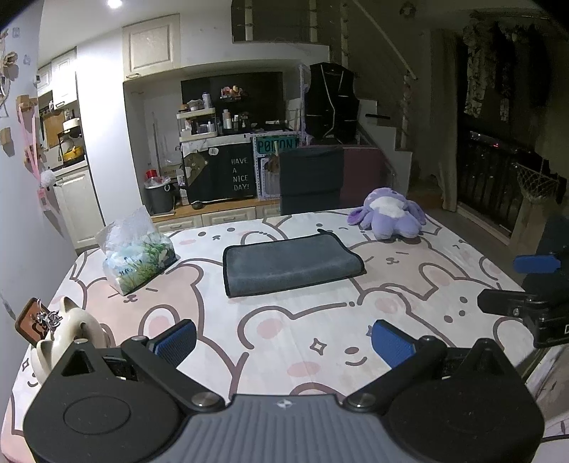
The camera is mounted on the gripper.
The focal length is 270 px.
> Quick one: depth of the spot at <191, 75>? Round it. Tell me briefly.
The camera is 6 ft from the spot at <191, 75>.
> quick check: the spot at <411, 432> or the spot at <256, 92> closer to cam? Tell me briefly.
Closer: the spot at <411, 432>
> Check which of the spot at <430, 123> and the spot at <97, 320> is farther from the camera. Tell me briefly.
The spot at <430, 123>, I'd say.
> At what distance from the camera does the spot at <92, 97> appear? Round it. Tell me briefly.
The camera is 5 ft from the spot at <92, 97>.
